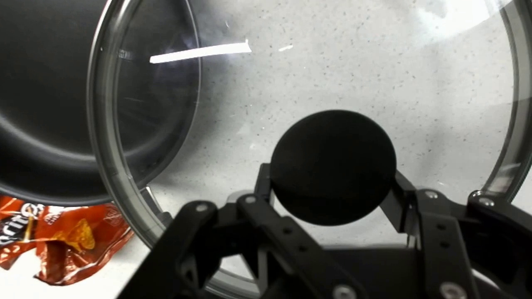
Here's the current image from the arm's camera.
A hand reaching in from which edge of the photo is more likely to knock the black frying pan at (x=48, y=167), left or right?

left

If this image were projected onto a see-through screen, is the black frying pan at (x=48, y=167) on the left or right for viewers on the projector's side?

left

